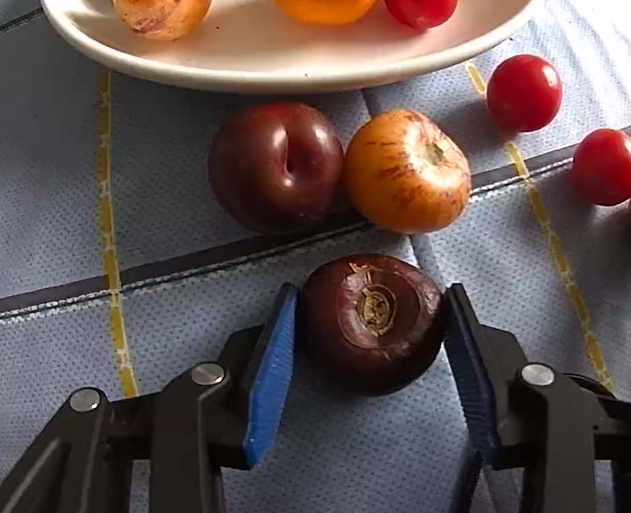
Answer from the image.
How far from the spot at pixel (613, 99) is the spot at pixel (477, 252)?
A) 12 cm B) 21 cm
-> A
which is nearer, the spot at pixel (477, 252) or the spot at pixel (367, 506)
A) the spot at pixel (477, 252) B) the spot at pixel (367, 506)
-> B
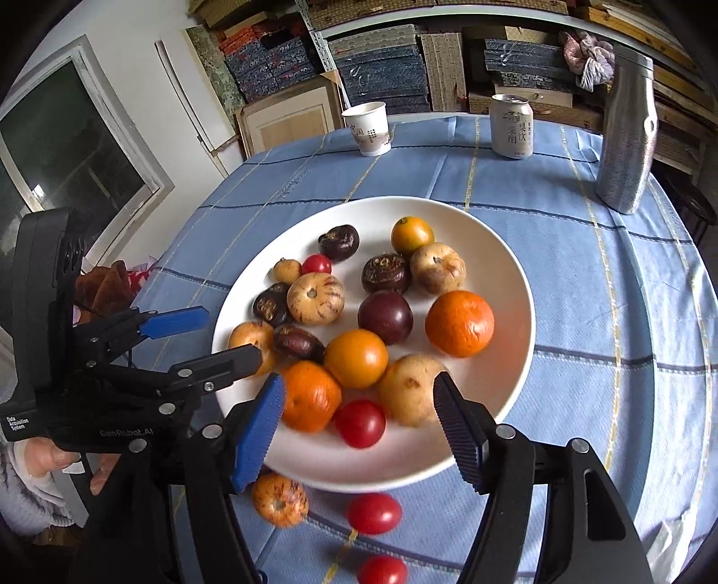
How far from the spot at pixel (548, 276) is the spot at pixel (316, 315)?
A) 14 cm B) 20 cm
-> B
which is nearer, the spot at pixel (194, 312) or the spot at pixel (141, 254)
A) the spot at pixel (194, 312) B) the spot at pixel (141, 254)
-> A
